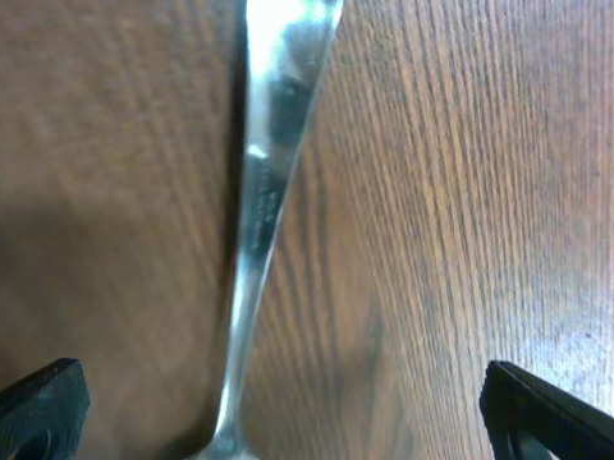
- Report the depth difference of the spot at pixel (449, 343) with respect to the spot at pixel (276, 36). Give it in mm.
- 39 mm
- Report the depth difference of the spot at pixel (468, 258) with respect to the spot at pixel (87, 403). Give it in mm.
- 24 mm
- Let me check the distance from the spot at pixel (417, 293) to the spot at pixel (87, 403). Give it in mm.
- 91 mm
- What distance separates the spot at pixel (417, 293) from the camera (mm)?
- 122 mm
- The spot at pixel (86, 406) — depth (mm)?
- 94 mm
- Looking at this photo, what's the depth of the spot at pixel (50, 170) (mm)?
- 96 mm
- how far apart the spot at pixel (50, 170) and the spot at pixel (276, 36)
Give it in mm.
- 63 mm
